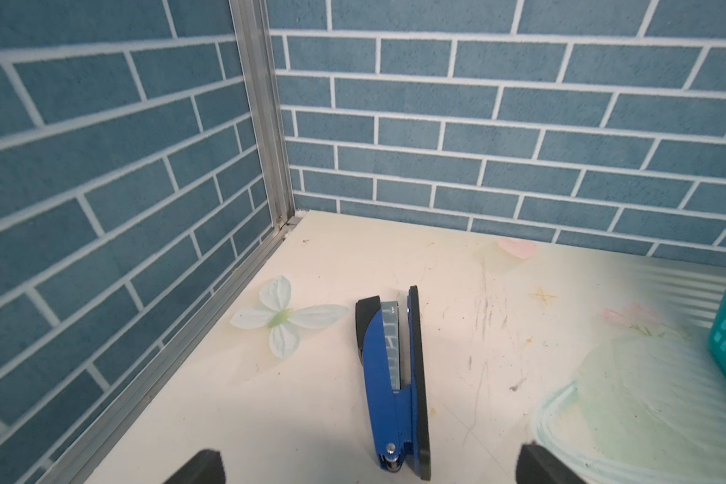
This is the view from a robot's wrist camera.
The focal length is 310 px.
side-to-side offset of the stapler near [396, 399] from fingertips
Right: 1.9 centimetres.
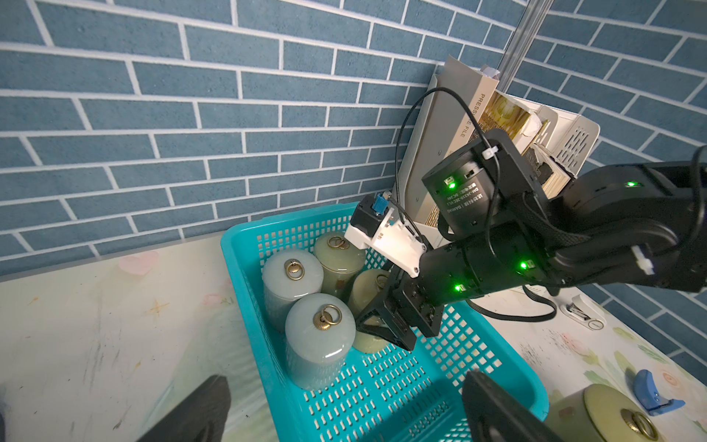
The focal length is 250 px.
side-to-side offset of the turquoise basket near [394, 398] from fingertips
Right: 6.4 centimetres.
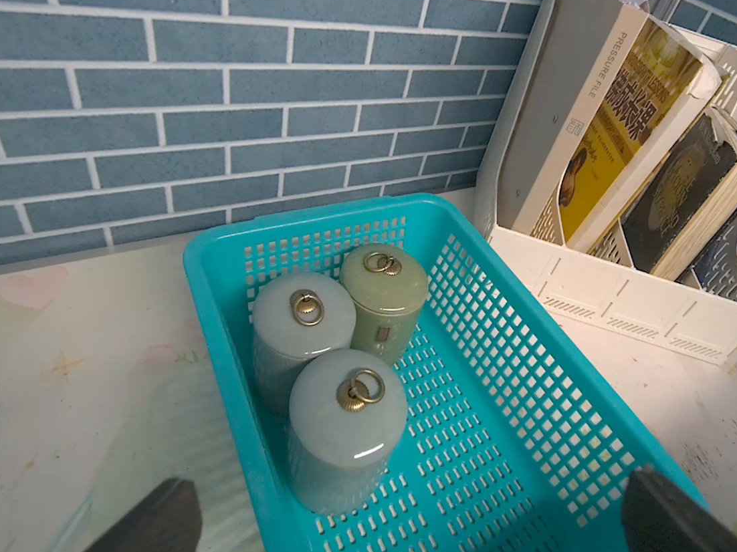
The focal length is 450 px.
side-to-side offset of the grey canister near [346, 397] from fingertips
Left: 4.2 centimetres.
